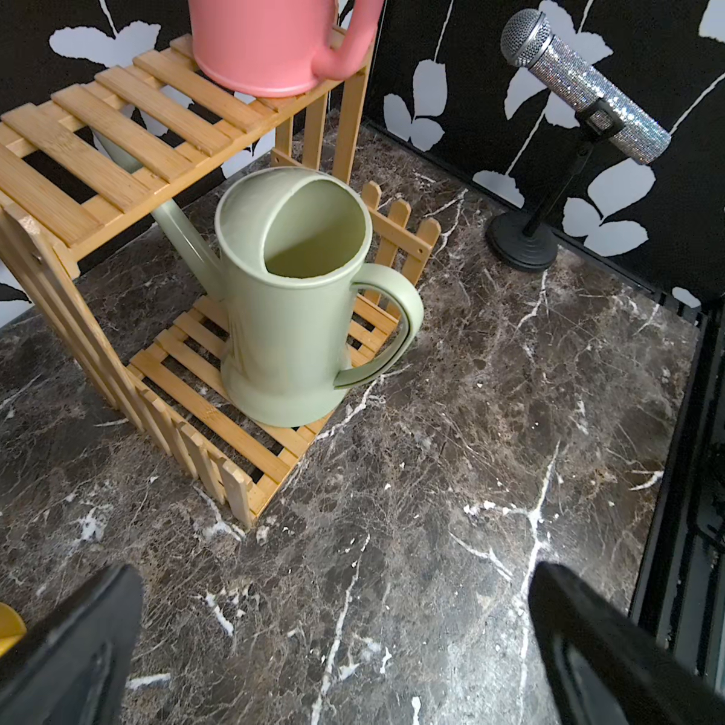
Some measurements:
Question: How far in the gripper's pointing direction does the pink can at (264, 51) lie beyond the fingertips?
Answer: 23.7 centimetres

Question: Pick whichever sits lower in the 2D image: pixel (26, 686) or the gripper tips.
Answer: pixel (26, 686)

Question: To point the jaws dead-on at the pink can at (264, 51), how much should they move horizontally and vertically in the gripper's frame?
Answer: left 4.2 centimetres / up 12.9 centimetres

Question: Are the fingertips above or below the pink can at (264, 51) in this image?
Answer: below

